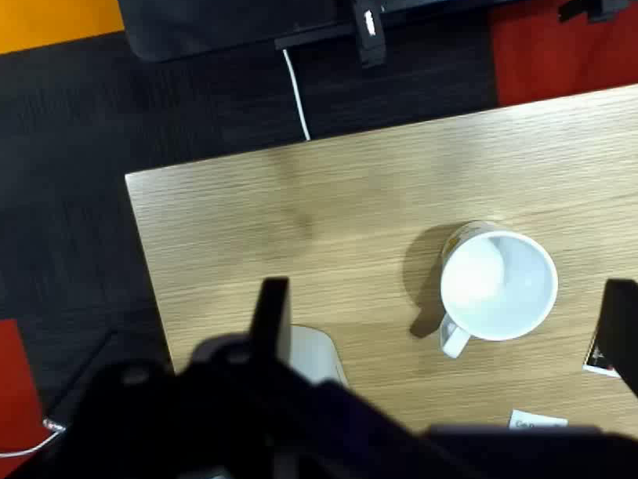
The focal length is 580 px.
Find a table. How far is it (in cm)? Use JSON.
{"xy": [338, 178], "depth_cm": 55.3}
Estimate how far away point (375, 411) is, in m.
0.09
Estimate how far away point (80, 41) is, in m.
1.25
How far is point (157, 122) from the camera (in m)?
1.28
